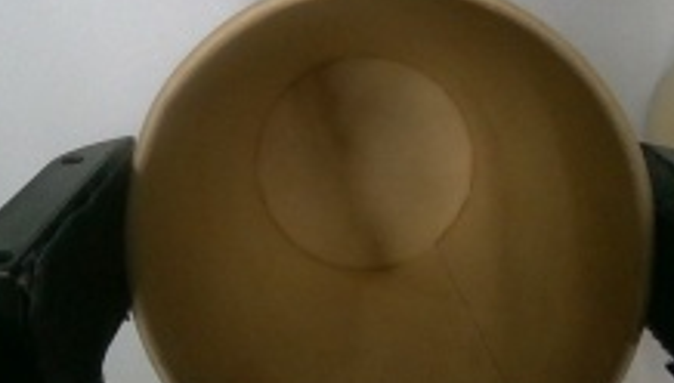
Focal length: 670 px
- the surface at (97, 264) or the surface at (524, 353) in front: surface at (97, 264)
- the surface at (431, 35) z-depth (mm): 111
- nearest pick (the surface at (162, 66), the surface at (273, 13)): surface at (273, 13)
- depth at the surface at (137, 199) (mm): 85
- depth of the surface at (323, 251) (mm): 171
